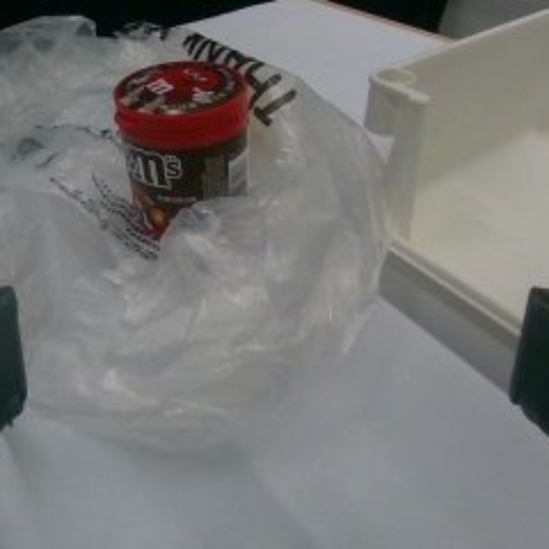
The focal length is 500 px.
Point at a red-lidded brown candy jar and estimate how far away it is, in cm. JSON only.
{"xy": [184, 136], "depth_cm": 22.0}
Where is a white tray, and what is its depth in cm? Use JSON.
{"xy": [403, 126], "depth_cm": 20.7}
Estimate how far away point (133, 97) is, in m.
0.228
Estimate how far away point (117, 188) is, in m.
0.297
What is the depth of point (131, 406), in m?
0.158
